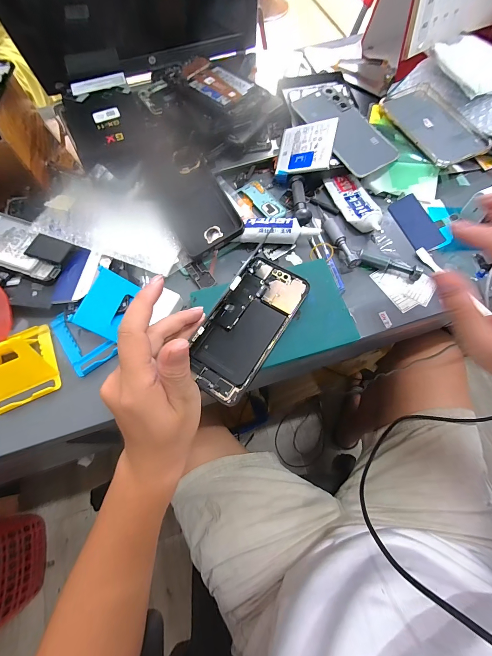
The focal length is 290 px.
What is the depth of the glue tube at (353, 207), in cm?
37.5
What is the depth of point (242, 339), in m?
0.304
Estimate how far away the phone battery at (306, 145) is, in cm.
37.6
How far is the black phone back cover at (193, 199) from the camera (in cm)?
36.9
